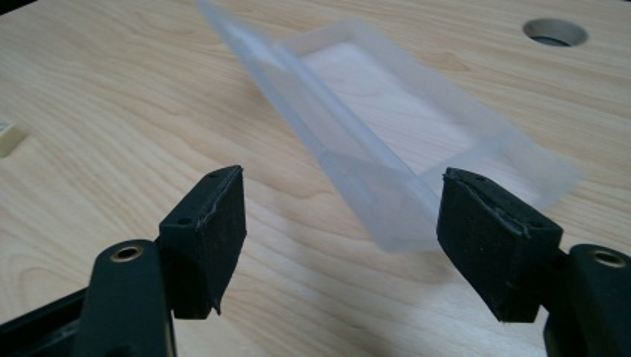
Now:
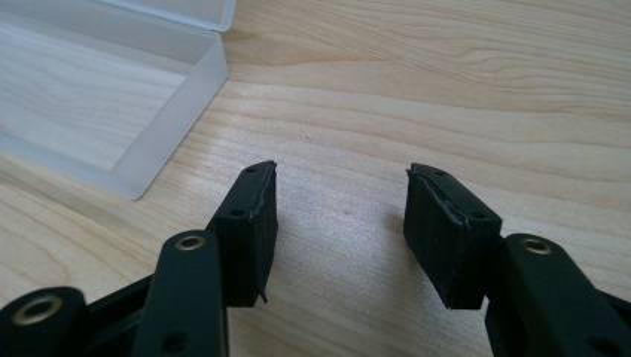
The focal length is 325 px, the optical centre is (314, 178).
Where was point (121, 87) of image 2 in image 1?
[276, 281]
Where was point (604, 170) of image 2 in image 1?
out of view
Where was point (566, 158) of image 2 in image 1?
out of view
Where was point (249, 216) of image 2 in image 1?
on the gripper
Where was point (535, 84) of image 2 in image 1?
out of view
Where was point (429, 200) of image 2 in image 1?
on the gripper
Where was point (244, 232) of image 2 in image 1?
on the gripper
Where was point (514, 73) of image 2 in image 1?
out of view
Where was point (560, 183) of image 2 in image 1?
out of view
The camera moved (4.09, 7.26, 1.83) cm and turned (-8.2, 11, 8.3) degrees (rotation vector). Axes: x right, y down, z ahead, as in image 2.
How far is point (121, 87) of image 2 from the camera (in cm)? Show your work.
Match in image 1: (276, 281)
Lens distortion: small
Corrected for the turn = (276, 281) rotated by (8.2, -11, -8.3) degrees = (225, 243)
Disparity in y = 243 - 87 = 156 px
Pixels from centre = 243 - 178 = 65 px
Depth = (focal length · move down - pixels from centre · move ahead) / disparity = (325 · 7.26 - 65 · 1.83) / 156 = (2359.5 - 118.95) / 156 = 2240.55 / 156 = 14.4 cm
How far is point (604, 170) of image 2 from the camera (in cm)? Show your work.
Match in image 1: out of view, so can't triangulate
Depth ≈ 12.1 cm
